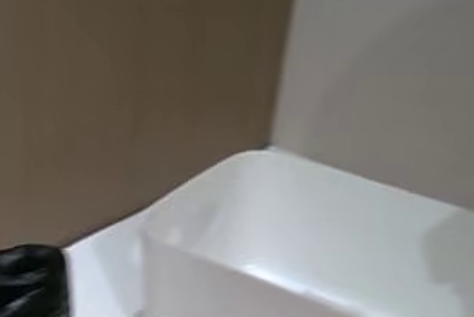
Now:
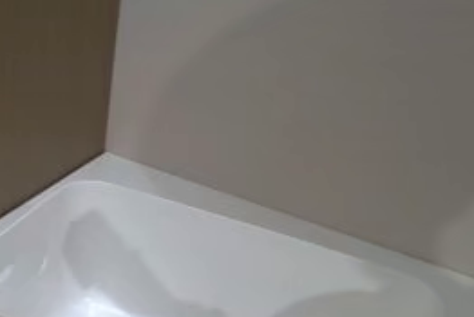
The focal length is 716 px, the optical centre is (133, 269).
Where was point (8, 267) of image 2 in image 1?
[183, 219]
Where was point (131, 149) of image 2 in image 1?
[296, 142]
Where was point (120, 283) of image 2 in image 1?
[282, 250]
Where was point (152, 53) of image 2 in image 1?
[323, 47]
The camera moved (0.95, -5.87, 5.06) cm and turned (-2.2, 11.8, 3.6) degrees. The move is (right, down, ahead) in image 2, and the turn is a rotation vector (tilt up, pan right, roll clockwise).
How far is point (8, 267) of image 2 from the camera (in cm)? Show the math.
Same point in image 1: (183, 219)
Lens distortion: small
Without the rotation = (183, 219) rotated by (2.2, -11.8, -3.6) degrees = (31, 192)
Parallax in y = 192 − 267 = -75 px
Pixels from centre = 192 − 269 = -77 px
Depth = (focal length × move down − pixels from centre × move ahead) ÷ parallax = (716 × (-5.87) − (-77) × 5.06) ÷ (-75) = (-4202.92 − (-389.62)) ÷ (-75) = -3813.3 ÷ (-75) = 50.8 cm
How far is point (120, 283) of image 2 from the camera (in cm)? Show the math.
Same point in image 1: (282, 250)
Lens distortion: small
Without the rotation = (282, 250) rotated by (2.2, -11.8, -3.6) degrees = (130, 218)
Parallax in y = 218 − 283 = -65 px
Pixels from centre = 218 − 269 = -51 px
Depth = (focal length × move down − pixels from centre × move ahead) ÷ parallax = (716 × (-5.87) − (-51) × 5.06) ÷ (-65) = (-4202.92 − (-258.06)) ÷ (-65) = -3944.86 ÷ (-65) = 60.7 cm
